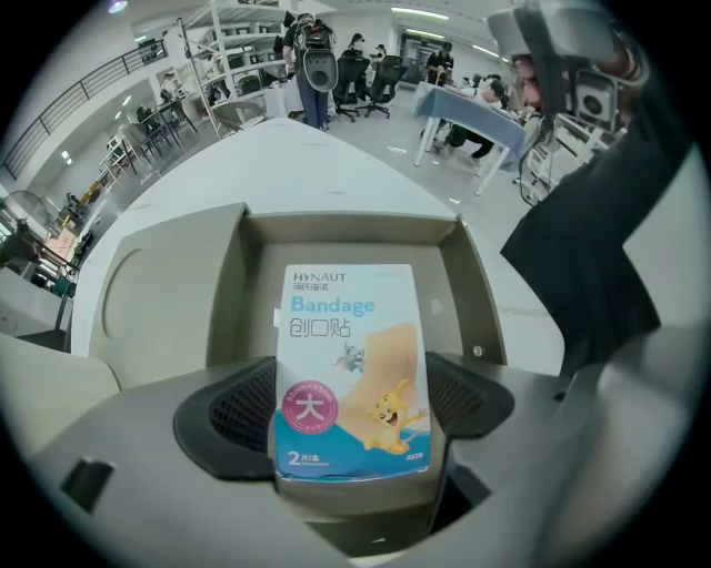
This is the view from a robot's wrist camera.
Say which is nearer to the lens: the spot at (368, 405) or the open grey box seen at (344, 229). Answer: the spot at (368, 405)
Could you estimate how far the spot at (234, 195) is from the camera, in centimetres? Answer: roughly 17.9 cm
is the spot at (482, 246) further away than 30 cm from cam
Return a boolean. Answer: false
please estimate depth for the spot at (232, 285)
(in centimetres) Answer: roughly 10.1 cm
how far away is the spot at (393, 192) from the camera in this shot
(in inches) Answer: roughly 7.3 in
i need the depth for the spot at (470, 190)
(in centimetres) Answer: roughly 143.6 cm
